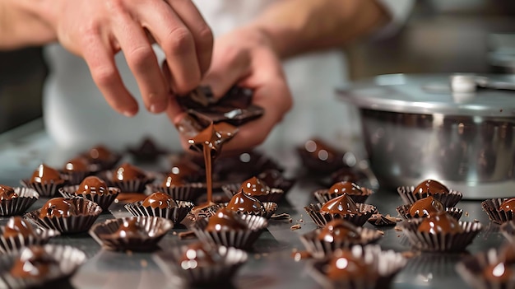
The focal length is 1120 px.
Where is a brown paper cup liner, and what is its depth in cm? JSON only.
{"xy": [131, 242], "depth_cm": 61.3}
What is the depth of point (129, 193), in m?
0.773
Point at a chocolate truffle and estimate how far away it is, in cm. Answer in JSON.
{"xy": [440, 224], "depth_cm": 61.6}
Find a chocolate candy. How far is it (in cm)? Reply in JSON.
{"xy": [339, 232], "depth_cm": 60.1}
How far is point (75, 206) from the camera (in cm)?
67.7
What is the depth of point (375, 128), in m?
0.794
